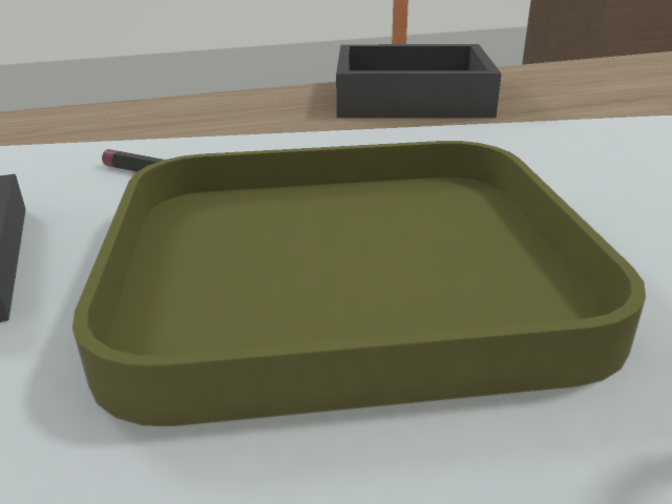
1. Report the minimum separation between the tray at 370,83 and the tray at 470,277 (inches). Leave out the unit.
4.8
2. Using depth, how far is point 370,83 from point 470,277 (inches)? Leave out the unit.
9.5
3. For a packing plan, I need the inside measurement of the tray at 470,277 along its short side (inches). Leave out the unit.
6.7
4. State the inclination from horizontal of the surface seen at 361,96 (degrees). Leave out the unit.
90
